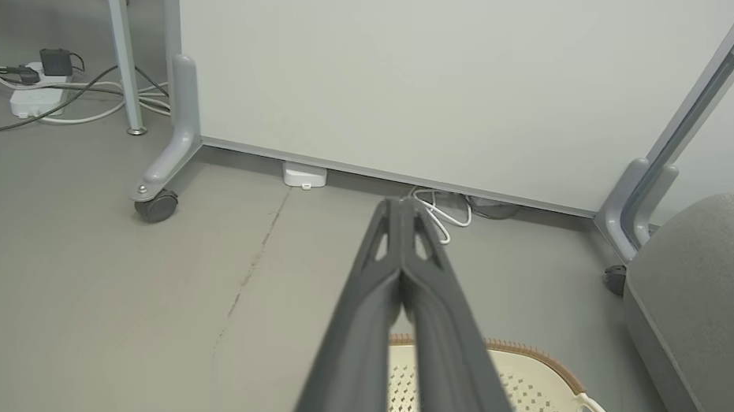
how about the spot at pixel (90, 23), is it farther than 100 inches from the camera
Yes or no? no
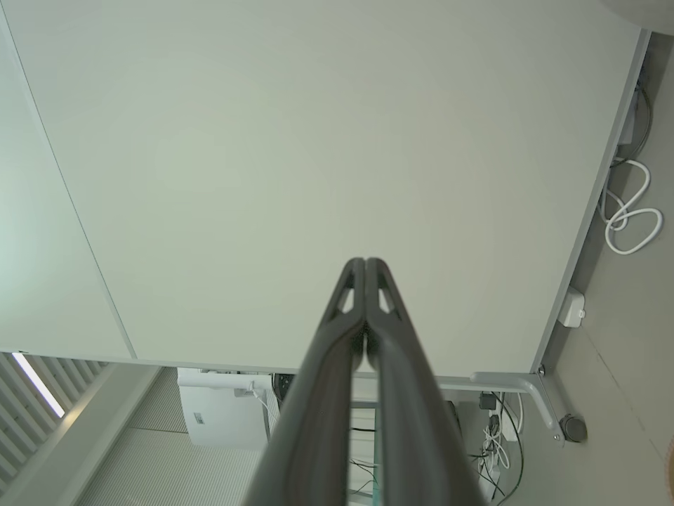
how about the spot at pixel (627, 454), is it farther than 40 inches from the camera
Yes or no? no
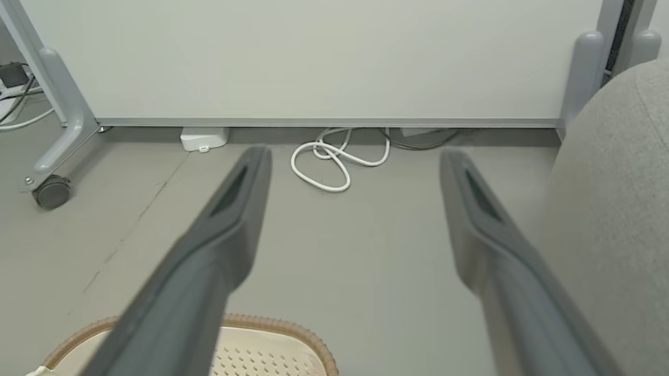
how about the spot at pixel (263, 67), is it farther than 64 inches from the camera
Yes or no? no
